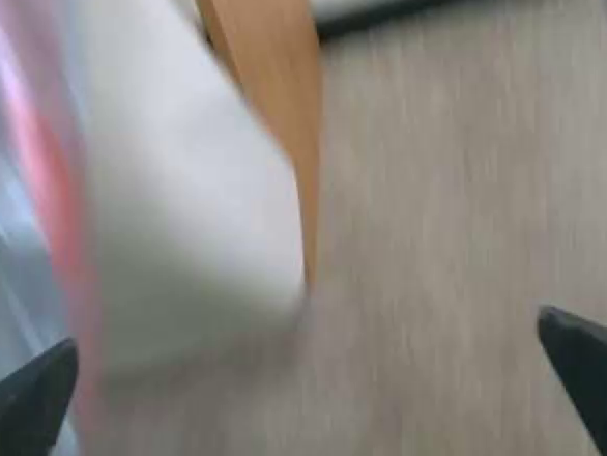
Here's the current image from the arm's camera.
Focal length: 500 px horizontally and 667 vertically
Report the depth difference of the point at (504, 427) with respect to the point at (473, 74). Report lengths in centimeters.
About -20.5 centimeters
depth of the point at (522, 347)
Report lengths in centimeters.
About 48.1 centimeters
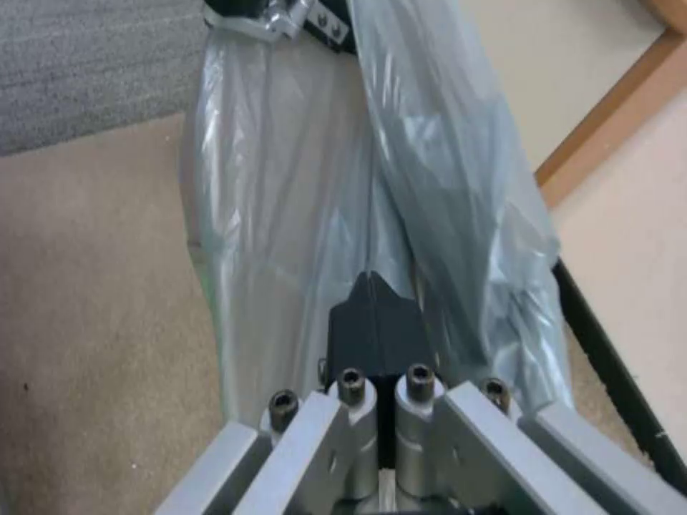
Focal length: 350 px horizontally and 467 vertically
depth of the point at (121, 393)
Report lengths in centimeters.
About 43.4 centimeters
